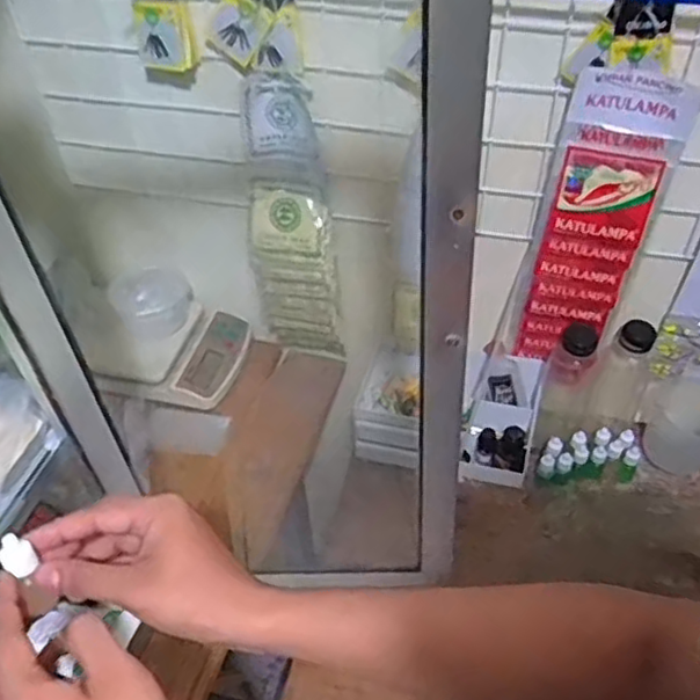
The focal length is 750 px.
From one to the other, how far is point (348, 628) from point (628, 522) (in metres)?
0.603

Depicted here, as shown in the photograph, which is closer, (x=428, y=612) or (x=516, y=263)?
(x=428, y=612)

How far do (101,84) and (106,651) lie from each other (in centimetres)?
66.6

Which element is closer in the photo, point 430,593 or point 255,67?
point 430,593

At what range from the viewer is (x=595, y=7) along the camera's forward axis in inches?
26.53

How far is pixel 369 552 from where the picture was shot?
97.7cm

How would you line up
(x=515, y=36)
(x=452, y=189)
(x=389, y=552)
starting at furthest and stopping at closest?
(x=389, y=552), (x=515, y=36), (x=452, y=189)

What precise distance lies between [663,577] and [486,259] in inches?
17.11

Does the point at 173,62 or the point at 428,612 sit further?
the point at 173,62

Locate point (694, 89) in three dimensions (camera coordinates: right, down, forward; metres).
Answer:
(0.315, -0.236, 0.695)

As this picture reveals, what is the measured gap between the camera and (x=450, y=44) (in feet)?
1.190

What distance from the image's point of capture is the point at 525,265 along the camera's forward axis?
904mm

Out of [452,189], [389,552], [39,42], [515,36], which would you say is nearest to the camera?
[452,189]

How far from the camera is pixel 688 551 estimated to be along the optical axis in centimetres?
89.0

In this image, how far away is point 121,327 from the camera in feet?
3.139

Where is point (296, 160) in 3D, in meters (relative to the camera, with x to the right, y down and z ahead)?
(-0.059, -0.207, 0.858)

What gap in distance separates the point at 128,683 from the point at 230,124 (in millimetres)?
623

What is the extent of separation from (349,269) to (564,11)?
370 mm

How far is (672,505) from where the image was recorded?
0.929m

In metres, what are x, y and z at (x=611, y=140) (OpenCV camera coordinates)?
(0.258, -0.204, 0.750)

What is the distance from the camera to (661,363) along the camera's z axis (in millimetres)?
933

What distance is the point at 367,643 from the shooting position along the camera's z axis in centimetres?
42.9

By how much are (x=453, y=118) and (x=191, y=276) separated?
2.219 feet
